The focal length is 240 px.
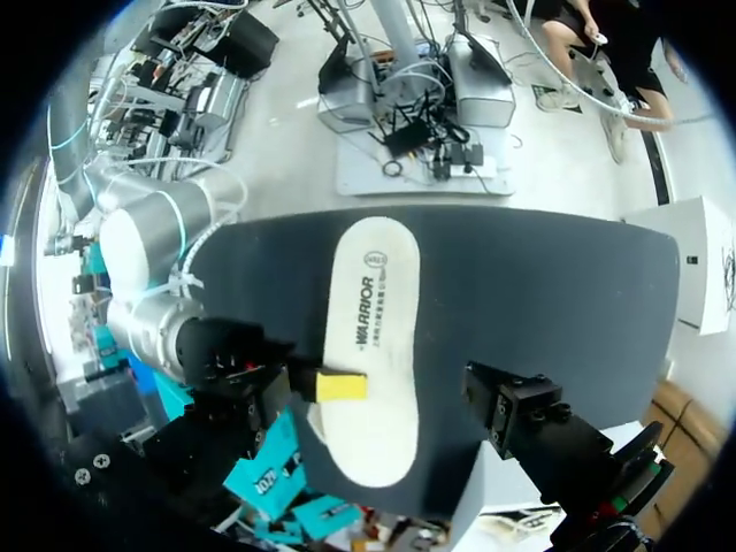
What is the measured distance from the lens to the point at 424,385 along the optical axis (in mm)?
342

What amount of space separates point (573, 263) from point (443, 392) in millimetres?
270

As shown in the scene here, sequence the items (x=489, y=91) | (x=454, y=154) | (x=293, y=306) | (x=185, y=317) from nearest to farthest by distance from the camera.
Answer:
1. (x=185, y=317)
2. (x=293, y=306)
3. (x=489, y=91)
4. (x=454, y=154)

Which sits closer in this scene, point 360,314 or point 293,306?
point 360,314

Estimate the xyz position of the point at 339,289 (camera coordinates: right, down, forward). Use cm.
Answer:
(-2.6, 0.5, 18.4)

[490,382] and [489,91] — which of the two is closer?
[490,382]

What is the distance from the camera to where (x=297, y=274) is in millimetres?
391

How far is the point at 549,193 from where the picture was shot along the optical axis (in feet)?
2.668

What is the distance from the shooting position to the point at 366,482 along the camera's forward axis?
178 millimetres

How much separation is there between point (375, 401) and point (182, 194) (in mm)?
321

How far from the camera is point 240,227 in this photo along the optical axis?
42.8 centimetres

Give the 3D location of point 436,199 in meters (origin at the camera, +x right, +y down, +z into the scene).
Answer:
(0.265, -0.358, 0.981)

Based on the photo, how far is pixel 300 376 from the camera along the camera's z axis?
169mm

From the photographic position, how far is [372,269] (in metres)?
0.179

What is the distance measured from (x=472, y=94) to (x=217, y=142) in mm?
1693

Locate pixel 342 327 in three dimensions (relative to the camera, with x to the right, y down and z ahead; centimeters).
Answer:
(-2.5, 3.4, 18.4)

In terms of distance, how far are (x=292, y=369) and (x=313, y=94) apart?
156.6cm

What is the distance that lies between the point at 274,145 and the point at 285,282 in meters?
1.270

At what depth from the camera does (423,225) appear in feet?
1.046

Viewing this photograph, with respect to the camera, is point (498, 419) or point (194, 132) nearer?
point (498, 419)

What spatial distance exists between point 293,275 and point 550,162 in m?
1.144

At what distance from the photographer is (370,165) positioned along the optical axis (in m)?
0.989

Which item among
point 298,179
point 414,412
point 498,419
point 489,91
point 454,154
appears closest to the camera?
point 498,419
